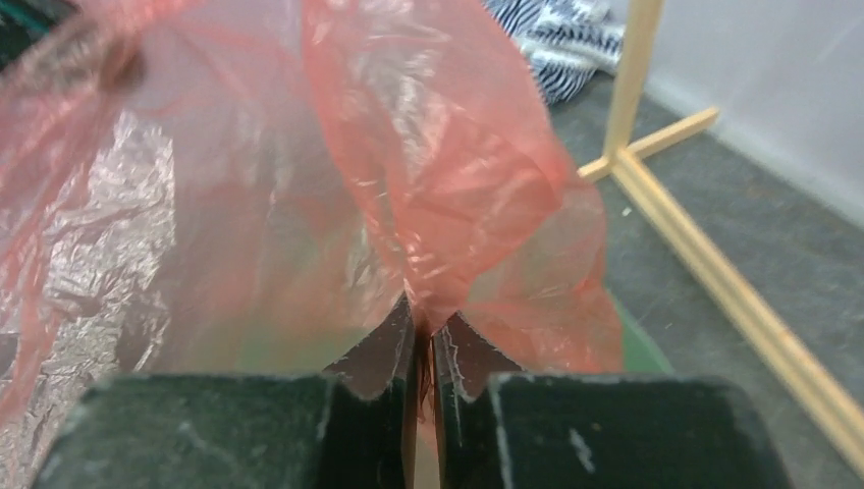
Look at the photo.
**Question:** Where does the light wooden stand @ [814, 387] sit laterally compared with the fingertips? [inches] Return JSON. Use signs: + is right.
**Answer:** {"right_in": 12.6}

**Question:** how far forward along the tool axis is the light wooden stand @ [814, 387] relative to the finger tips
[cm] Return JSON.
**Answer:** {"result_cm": 5.6}

